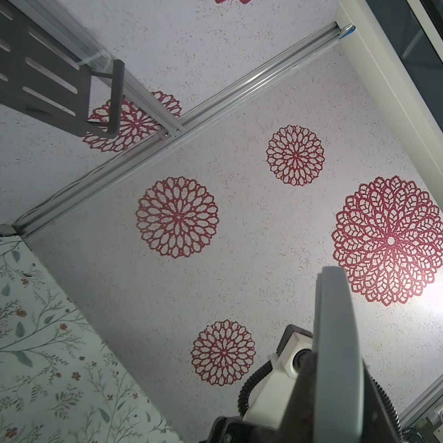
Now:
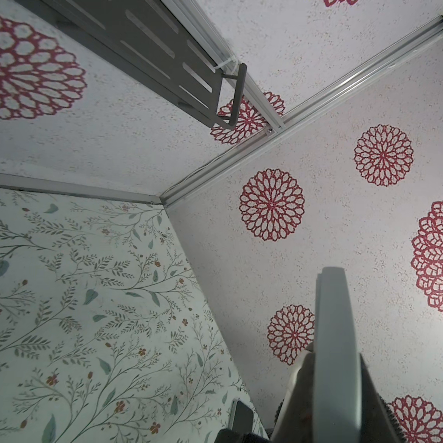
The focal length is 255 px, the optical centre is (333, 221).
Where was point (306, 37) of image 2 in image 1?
[197, 34]
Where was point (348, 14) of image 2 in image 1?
[243, 13]
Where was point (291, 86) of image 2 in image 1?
[186, 85]
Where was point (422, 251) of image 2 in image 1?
[341, 243]
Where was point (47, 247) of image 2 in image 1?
out of view
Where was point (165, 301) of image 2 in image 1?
[42, 358]
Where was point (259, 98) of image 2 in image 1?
[146, 99]
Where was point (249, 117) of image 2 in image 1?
[136, 119]
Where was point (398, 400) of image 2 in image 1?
hidden
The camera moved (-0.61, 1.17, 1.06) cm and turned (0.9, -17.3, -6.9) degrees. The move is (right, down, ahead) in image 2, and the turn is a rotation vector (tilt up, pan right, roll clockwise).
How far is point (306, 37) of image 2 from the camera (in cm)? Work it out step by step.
Match in image 1: (197, 34)
Lens distortion: small, but non-square pixels can throw off triangulation
Estimated depth ≈ 53.2 cm
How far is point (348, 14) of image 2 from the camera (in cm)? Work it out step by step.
Match in image 1: (243, 13)
Lens distortion: small, but non-square pixels can throw off triangulation
Estimated depth ≈ 53.5 cm
